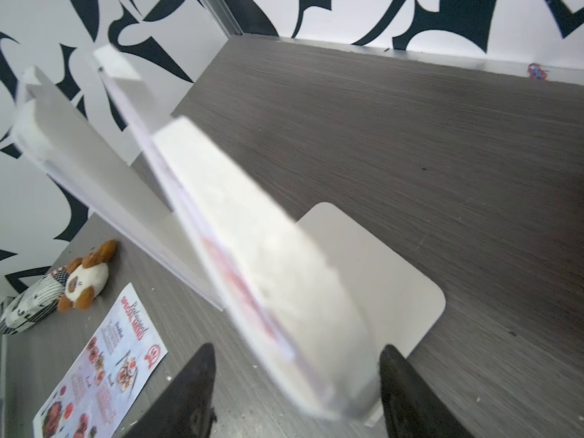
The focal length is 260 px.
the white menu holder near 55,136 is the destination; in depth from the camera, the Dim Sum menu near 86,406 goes closer
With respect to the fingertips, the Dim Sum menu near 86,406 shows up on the left side of the frame.
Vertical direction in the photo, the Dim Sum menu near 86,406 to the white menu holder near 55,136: up.
